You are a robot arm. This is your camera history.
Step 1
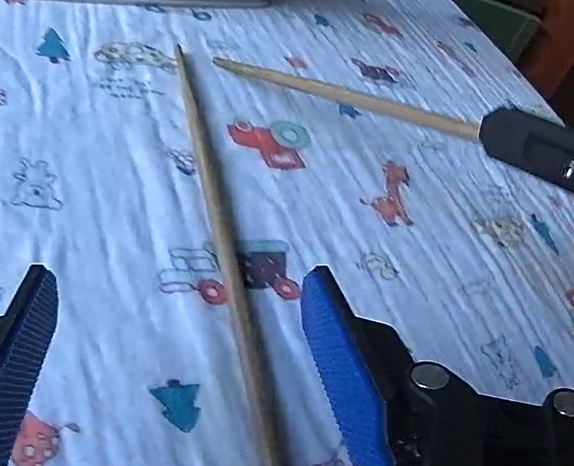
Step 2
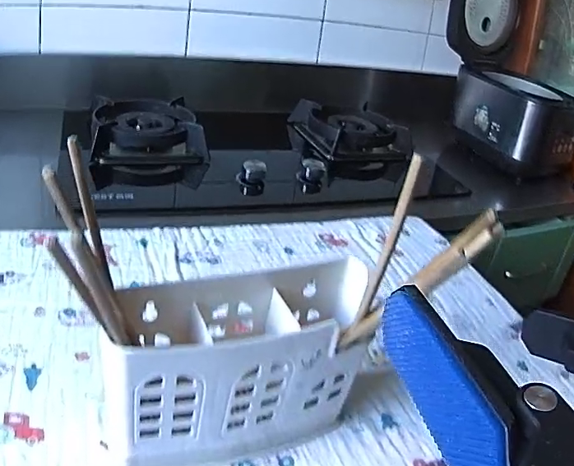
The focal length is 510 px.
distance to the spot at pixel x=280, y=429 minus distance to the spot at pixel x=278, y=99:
-81 centimetres
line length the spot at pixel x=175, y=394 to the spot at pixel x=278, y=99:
98 centimetres
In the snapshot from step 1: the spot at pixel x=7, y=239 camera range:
17 centimetres
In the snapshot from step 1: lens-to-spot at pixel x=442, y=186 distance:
29 centimetres
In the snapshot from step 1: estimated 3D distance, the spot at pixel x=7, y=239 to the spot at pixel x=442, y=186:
23 centimetres
